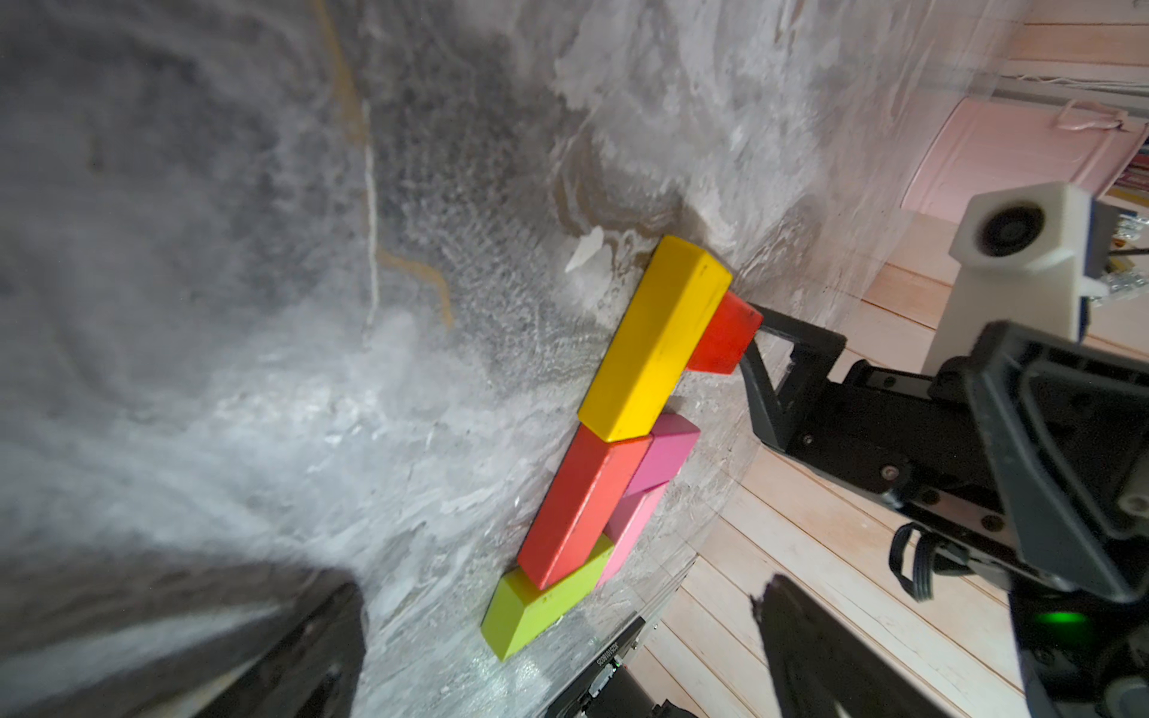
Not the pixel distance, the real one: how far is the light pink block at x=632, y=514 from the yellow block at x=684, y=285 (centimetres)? Around 11.3 cm, point to point.
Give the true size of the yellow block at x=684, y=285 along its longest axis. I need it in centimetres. It's about 6.0 cm long.
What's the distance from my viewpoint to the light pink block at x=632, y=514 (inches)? The depth is 7.3 in.
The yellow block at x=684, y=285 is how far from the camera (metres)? The depth is 0.112 m.
